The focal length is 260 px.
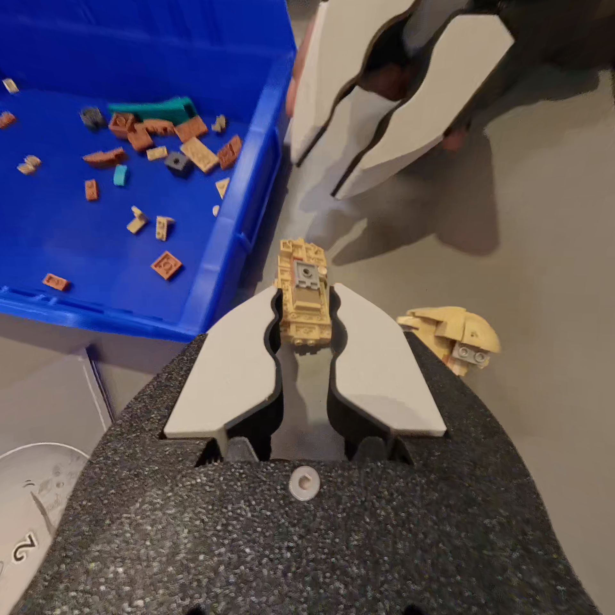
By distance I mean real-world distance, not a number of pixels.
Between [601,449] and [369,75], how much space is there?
26.5cm

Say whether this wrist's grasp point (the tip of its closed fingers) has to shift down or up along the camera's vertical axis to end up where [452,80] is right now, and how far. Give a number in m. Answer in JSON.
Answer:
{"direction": "up", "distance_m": 0.088}

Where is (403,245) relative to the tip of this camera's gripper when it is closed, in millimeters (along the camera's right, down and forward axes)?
(72, -37, 49)

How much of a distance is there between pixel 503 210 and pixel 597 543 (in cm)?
21.2

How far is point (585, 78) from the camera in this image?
0.23 metres

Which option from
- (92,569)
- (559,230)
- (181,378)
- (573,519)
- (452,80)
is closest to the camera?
(92,569)

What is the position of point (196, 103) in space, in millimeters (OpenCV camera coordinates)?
(-94, -173, 219)

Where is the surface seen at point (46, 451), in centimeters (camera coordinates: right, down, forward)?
(-16.3, 9.0, 16.1)

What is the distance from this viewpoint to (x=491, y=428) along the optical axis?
63 millimetres

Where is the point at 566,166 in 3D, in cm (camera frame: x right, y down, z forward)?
(20.5, -11.2, 20.5)

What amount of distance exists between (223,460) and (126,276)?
0.18m

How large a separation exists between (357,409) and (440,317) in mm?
93

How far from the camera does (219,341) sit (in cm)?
9.0

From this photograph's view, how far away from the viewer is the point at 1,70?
23.4cm

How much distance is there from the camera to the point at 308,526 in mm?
44

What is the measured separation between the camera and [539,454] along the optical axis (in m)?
0.15

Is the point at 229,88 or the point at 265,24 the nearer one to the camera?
the point at 265,24

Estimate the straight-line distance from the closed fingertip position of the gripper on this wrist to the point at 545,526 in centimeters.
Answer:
11.7

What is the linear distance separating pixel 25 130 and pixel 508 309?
1.386 feet

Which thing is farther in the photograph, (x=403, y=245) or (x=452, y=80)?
(x=403, y=245)

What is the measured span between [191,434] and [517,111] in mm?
325

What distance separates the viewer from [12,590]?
139mm

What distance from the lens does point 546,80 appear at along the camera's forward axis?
22.4 cm

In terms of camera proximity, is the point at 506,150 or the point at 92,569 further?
the point at 506,150

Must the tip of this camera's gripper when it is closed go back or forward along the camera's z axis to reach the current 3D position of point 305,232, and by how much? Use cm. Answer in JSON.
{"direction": "forward", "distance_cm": 5.5}

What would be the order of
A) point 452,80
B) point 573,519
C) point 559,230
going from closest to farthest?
point 452,80
point 573,519
point 559,230

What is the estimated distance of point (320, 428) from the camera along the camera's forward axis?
0.536ft
